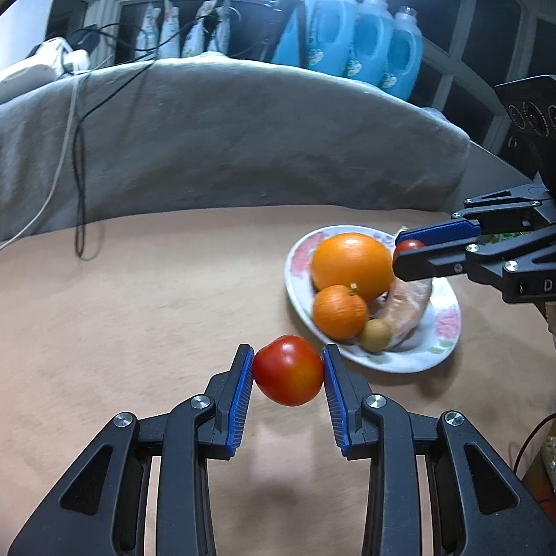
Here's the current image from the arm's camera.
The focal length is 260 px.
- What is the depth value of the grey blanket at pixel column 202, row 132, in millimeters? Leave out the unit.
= 243
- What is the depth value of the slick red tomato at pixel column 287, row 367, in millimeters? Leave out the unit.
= 105
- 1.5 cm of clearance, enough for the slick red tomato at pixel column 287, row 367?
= no
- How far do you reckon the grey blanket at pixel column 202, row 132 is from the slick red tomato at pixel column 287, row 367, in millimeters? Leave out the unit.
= 261
